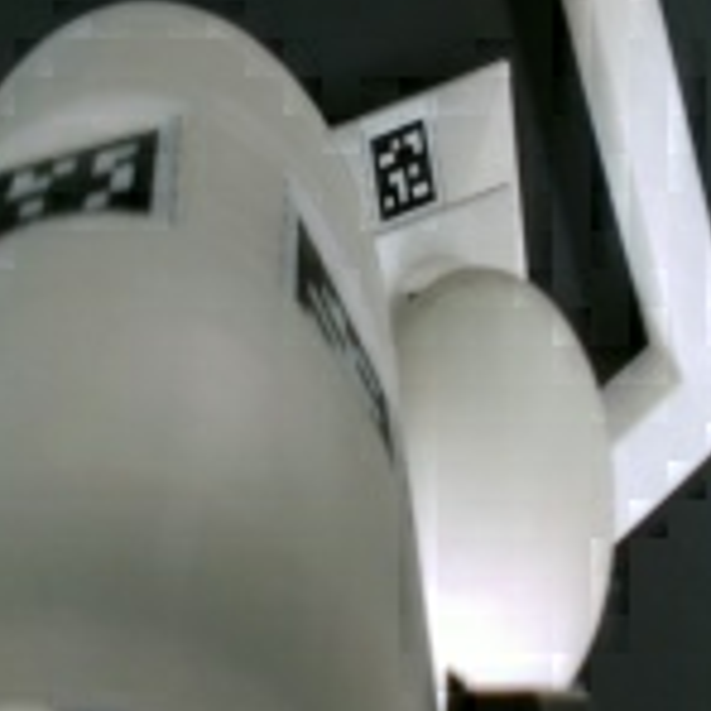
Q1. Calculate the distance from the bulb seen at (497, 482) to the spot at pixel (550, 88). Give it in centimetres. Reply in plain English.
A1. The distance is about 14.3 centimetres.

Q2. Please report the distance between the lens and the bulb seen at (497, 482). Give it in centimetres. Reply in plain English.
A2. The bulb seen at (497, 482) sits about 16.8 centimetres away.

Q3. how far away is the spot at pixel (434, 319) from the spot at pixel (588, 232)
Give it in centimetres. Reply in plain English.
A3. roughly 14.3 centimetres

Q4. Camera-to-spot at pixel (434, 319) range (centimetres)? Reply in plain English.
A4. About 17.2 centimetres from the camera.

